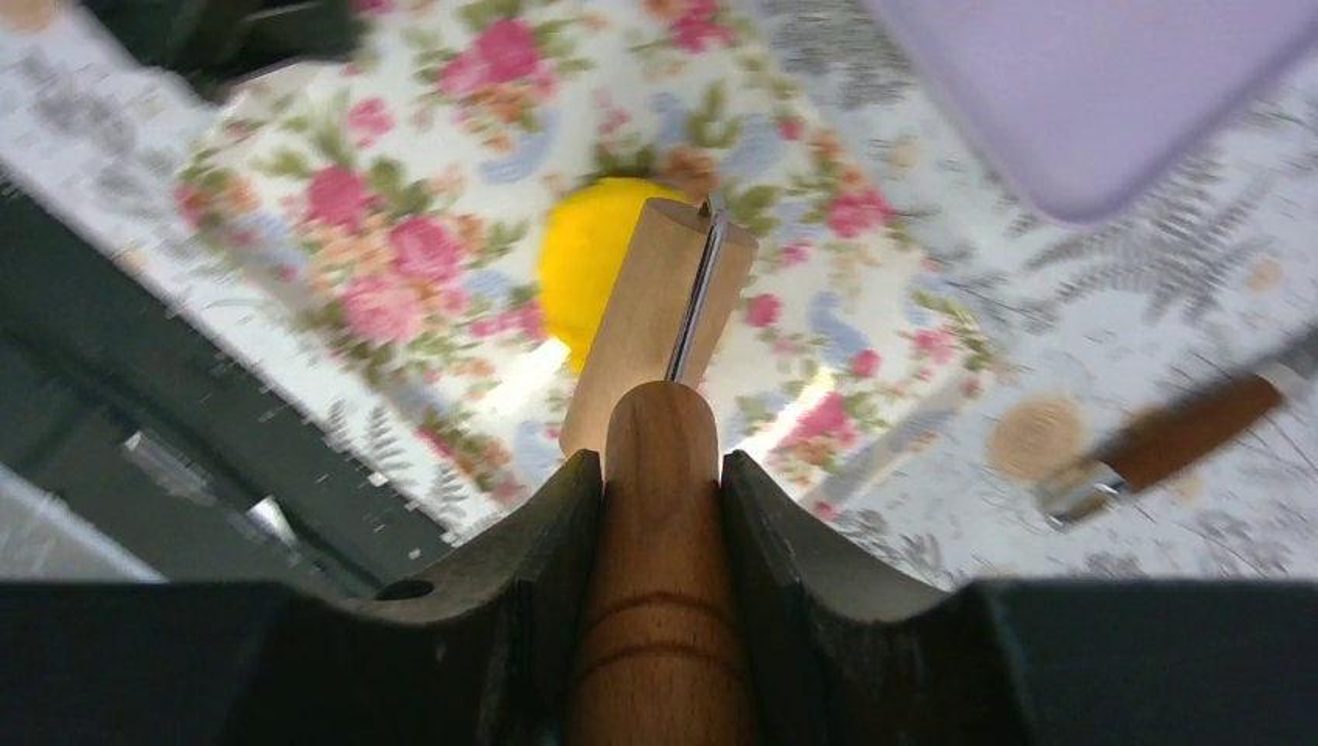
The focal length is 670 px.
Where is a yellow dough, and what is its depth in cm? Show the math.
Location: (592, 218)
Edge pixels: (545, 324), (635, 178)
Span in pixels = √((635 − 545)² + (324 − 178)²) = 172 px
Real span ≈ 7.0 cm
Depth = focal length × real span ÷ span in pixels = 670 × 7.0 ÷ 172 = 27.3 cm
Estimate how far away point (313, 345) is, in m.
0.296
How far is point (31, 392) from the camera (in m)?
0.298
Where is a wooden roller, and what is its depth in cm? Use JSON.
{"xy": [661, 675], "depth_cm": 9.0}
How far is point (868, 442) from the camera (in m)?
0.319
